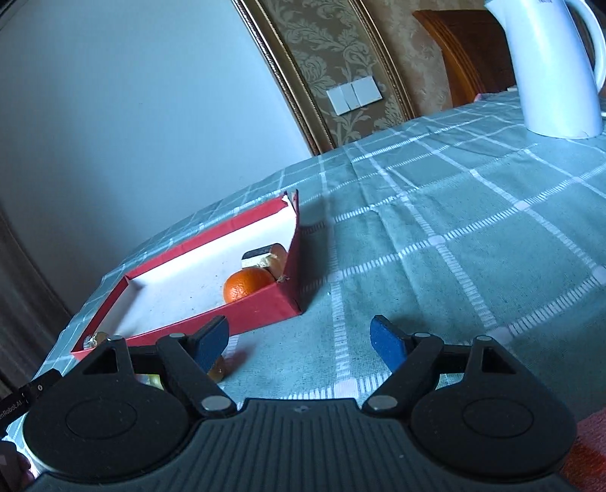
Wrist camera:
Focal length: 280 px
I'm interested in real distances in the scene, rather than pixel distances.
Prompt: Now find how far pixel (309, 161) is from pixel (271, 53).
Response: Around 40.2 cm.

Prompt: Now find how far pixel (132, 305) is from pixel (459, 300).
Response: Around 42.1 cm.

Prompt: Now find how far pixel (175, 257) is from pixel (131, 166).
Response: Around 64.4 cm.

